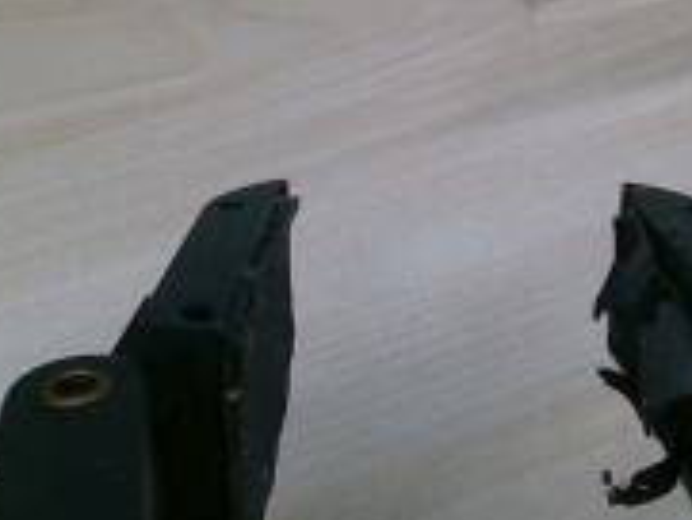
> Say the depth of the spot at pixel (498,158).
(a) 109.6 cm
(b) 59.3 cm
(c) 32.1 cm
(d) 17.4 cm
(d) 17.4 cm
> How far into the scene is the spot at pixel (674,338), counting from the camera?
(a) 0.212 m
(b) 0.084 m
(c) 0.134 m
(b) 0.084 m
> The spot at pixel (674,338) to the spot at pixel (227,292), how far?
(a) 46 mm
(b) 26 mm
(a) 46 mm
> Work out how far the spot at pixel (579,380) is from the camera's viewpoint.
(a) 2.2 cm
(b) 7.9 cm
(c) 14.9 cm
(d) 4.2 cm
(c) 14.9 cm
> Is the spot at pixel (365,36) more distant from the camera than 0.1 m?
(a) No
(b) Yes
(b) Yes
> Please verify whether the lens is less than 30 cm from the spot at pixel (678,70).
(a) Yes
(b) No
(a) Yes
